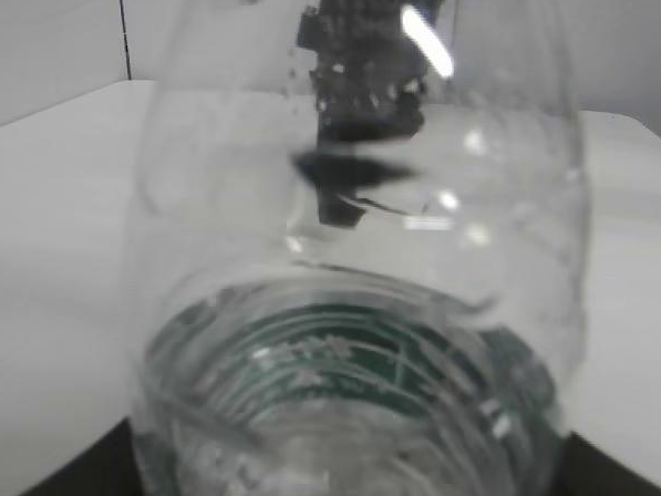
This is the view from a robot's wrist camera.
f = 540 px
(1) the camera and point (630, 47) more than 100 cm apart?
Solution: No.
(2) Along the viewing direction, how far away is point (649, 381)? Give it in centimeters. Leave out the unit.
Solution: 22.5
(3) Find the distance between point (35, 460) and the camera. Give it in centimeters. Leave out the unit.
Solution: 17.0
